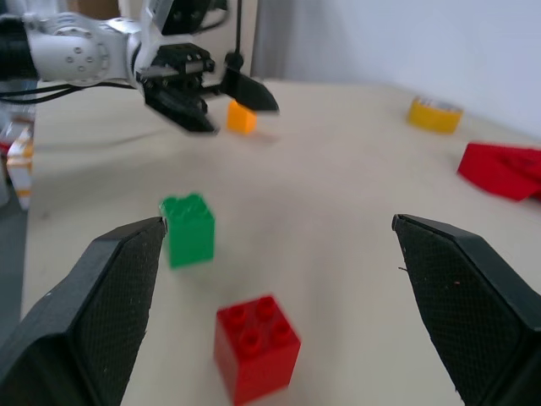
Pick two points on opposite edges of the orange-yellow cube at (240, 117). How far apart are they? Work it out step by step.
Real size: about 4.4 cm
Edge pixels: (226, 113), (256, 123)
Size in the image = sqrt((256 - 226)^2 + (123 - 113)^2) = 32 px
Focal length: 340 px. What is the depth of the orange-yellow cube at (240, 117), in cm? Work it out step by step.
Depth = focal length * real size / size in the image = 340 * 4.4 / 32 = 46.8 cm
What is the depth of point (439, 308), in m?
0.079
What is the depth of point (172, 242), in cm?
21.7
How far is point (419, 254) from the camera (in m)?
0.090
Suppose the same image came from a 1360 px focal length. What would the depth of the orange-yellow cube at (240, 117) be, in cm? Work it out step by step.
Depth = focal length * real size / size in the image = 1360 * 4.4 / 32 = 187.0 cm
